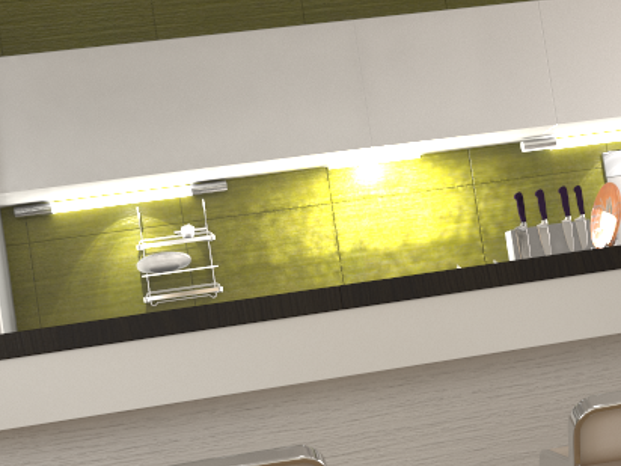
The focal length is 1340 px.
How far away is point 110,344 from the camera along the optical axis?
283cm

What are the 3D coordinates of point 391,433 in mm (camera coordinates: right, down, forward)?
(187, 463, 3073)

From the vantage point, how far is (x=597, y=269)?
116 inches

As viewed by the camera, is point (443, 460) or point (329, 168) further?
point (329, 168)

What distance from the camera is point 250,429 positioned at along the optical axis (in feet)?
9.98

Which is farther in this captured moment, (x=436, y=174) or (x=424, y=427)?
(x=436, y=174)

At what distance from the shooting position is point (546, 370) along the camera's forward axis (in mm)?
3125

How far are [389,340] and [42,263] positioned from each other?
80.6 inches

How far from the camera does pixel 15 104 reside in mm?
4332

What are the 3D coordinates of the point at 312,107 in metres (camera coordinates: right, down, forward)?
(0.01, -0.41, 4.43)

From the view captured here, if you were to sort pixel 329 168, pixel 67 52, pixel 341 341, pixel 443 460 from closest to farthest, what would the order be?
pixel 341 341 < pixel 443 460 < pixel 67 52 < pixel 329 168

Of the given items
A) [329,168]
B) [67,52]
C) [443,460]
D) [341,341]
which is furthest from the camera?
[329,168]

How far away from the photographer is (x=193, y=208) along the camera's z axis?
15.4ft

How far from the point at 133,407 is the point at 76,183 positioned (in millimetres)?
1642

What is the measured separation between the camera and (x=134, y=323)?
283cm

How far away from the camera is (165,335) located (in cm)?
283

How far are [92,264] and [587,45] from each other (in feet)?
6.07

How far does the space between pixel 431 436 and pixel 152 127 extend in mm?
1711

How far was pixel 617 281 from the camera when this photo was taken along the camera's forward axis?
2952mm

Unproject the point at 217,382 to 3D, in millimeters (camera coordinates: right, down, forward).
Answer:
(-195, 316, 2841)

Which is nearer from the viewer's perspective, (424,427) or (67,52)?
(424,427)

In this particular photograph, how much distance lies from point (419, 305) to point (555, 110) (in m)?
1.82

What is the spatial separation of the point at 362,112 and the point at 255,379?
5.82ft
